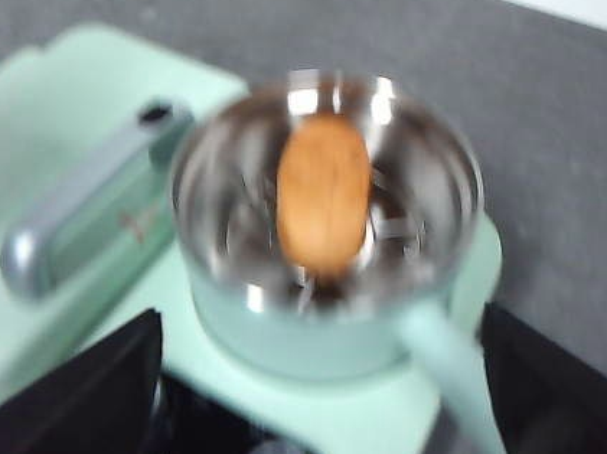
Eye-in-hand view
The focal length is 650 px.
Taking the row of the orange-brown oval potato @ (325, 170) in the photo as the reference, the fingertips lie below it.
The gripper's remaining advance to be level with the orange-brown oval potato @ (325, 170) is 20.5 centimetres.
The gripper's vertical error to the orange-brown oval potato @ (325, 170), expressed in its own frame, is 4.7 centimetres down.
